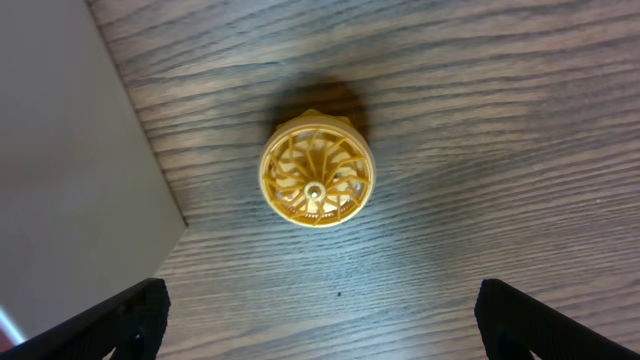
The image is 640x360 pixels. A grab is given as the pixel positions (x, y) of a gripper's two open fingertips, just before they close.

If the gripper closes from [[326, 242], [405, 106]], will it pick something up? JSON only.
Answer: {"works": false, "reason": "slips"}

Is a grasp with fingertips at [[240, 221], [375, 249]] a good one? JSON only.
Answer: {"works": false, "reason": "misses"}

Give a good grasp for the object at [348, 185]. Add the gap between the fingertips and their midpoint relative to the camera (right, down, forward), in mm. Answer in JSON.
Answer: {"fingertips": [[241, 154], [393, 171]], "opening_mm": 73, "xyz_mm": [0, -7, 156]}

